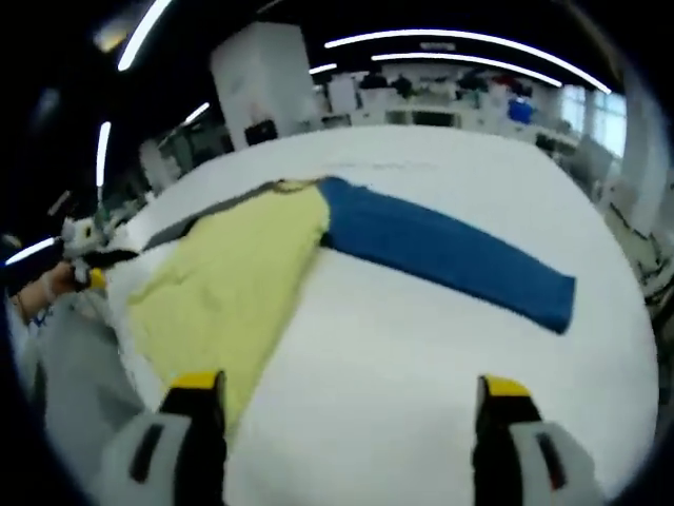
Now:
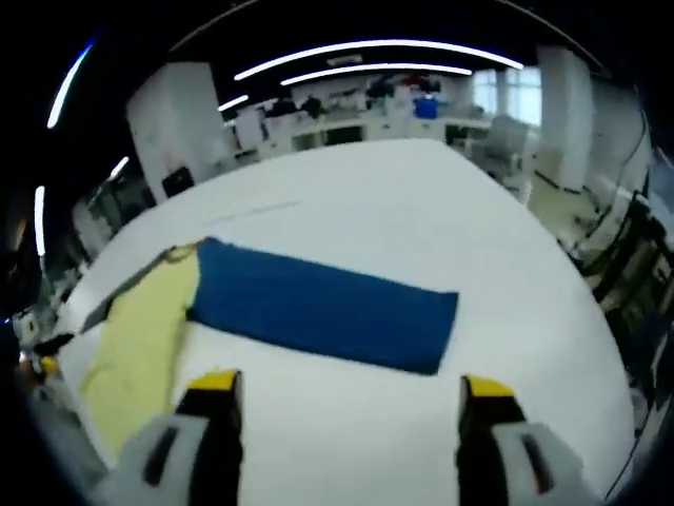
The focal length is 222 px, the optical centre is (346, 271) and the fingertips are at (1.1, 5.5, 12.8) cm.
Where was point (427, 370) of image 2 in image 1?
[557, 329]
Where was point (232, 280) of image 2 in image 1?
[369, 217]
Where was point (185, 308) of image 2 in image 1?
[321, 231]
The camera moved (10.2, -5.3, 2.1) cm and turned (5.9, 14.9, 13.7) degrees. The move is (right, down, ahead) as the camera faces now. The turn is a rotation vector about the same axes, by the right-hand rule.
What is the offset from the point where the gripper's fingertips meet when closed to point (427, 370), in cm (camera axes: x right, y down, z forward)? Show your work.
Same point in image 1: (557, 329)
Lens distortion: too large to triangulate
Depth by eye ≈ 15.7 cm
Right of the camera ≈ 6.4 cm
Down from the camera ≈ 7.9 cm
From the fingertips = (right, down, depth) - fingertips = (6.4, 7.9, 15.7) - (1.1, 5.5, 12.8) = (5.3, 2.4, 2.9) cm
Between the fingers? no
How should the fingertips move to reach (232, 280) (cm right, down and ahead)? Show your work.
Same point in image 1: (369, 217)
Lens distortion: too large to triangulate
Depth by eye ≈ 27.9 cm
Right of the camera ≈ -15.9 cm
Down from the camera ≈ 1.2 cm
From the fingertips = (right, down, depth) - fingertips = (-15.9, 1.2, 27.9) - (1.1, 5.5, 12.8) = (-17.0, -4.3, 15.1) cm
Between the fingers? no
